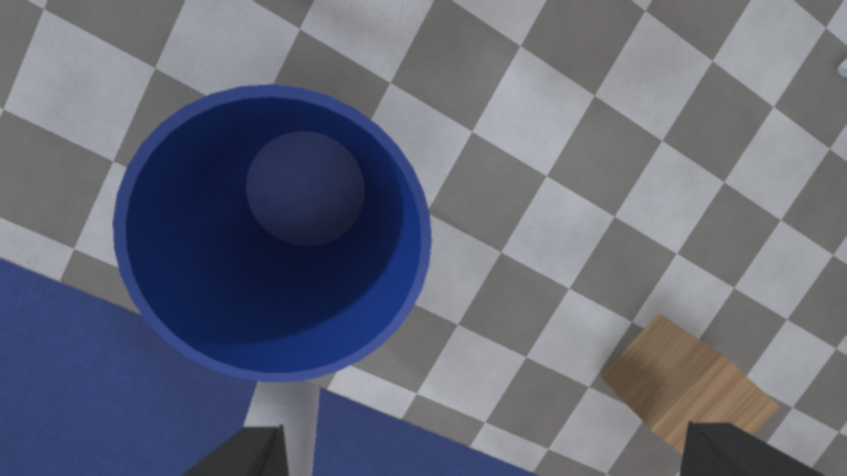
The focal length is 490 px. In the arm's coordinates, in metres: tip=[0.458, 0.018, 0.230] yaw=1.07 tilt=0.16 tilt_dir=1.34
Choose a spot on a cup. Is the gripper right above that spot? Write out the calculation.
Cup: at (271, 233)
Spot straight below the gripper: (399, 241)
Error right in the image ≈ -0.059 m
Error up in the image ≈ 0.009 m
Image right, in the arm's axes = (cos(yaw), sin(yaw)) = (cos(1.07), sin(1.07)) = (0.480, 0.877)
Image up, in the arm's axes = (-sin(yaw), cos(yaw)) = (-0.877, 0.480)
Move = error right × image right + error up × image up = -0.059 × (0.480, 0.877) + 0.009 × (-0.877, 0.480) = (-0.036, -0.047) m
Goal = tip + move = (0.458, 0.018) + (-0.036, -0.047) = (0.422, -0.029) m
Length of the move = √((-0.036)² + (-0.047)²) = 0.059 m
Lined up (within 0.02 m)? 0.059 ≥ 0.02, so no
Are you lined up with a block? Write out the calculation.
Block: at (684, 384)
Spot straight below the gripper: (399, 241)
Error right in the image ≈ 0.129 m
Error up in the image ≈ -0.065 m
Image right, in the arm's axes = (cos(yaw), sin(yaw)) = (cos(1.07), sin(1.07)) = (0.480, 0.877)
Image up, in the arm's axes = (-sin(yaw), cos(yaw)) = (-0.877, 0.480)
Move = error right × image right + error up × image up = 0.129 × (0.480, 0.877) + (-0.065) × (-0.877, 0.480) = (0.119, 0.082) m
Goal = tip + move = (0.458, 0.018) + (0.119, 0.082) = (0.577, 0.100) m
Length of the move = √(0.119² + 0.082²) = 0.145 m
Lined up (within 0.02 m)? 0.145 ≥ 0.02, so no
